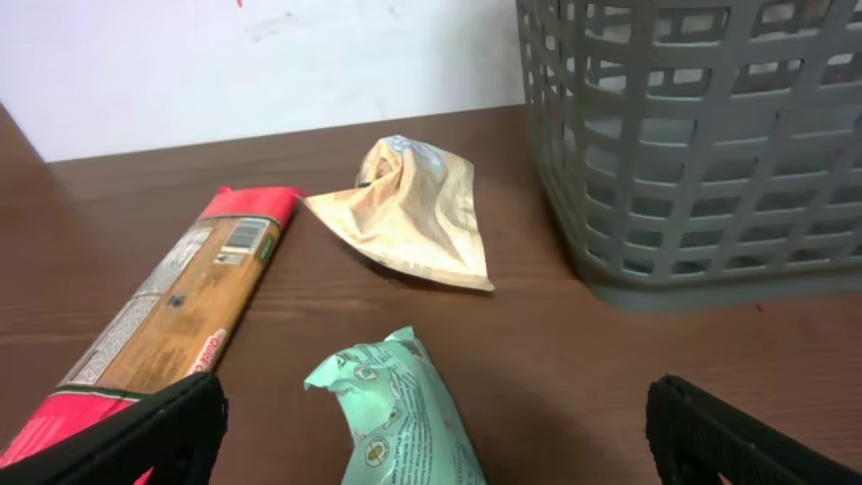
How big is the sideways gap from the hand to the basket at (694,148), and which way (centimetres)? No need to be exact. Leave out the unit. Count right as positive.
12
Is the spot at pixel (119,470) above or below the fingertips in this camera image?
below
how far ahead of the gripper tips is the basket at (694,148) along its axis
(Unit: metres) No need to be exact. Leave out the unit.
0.13
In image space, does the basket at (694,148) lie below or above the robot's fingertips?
above
